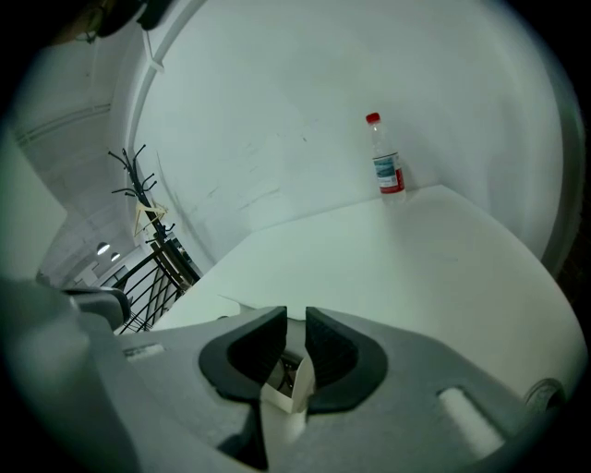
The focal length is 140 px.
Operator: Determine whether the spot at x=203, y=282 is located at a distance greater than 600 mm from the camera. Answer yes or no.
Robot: No
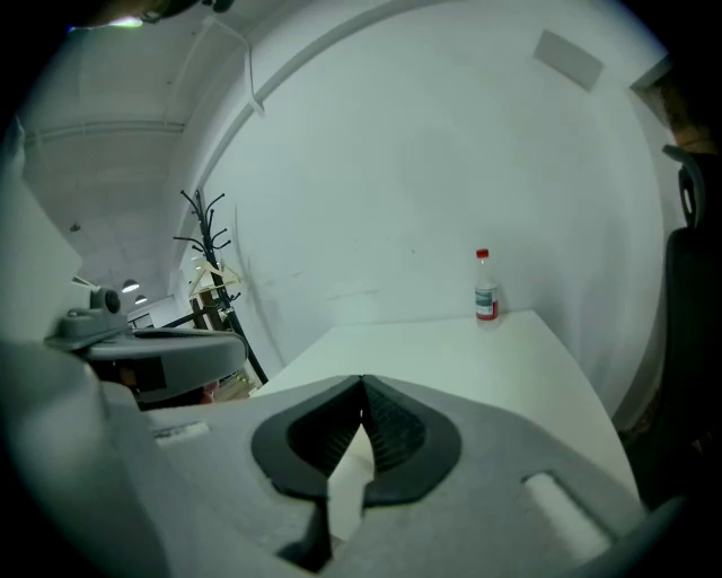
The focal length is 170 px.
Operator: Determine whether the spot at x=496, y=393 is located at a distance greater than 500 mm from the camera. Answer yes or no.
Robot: No
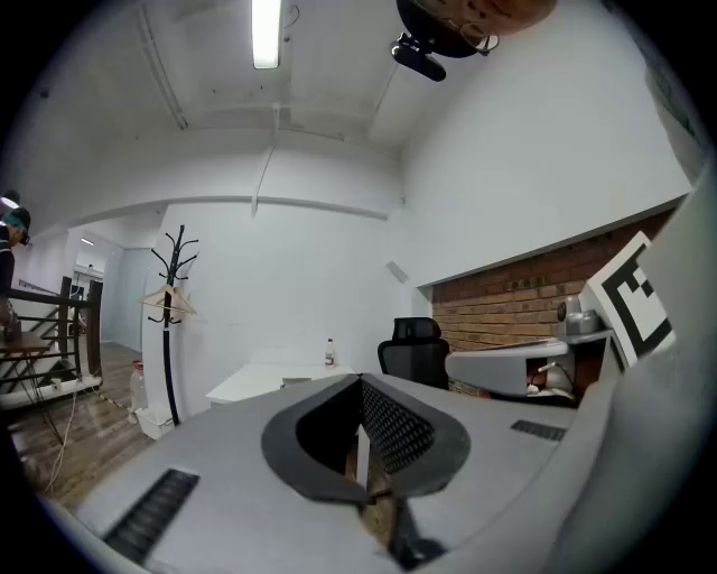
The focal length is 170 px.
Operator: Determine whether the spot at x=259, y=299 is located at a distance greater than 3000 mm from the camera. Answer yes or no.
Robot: No
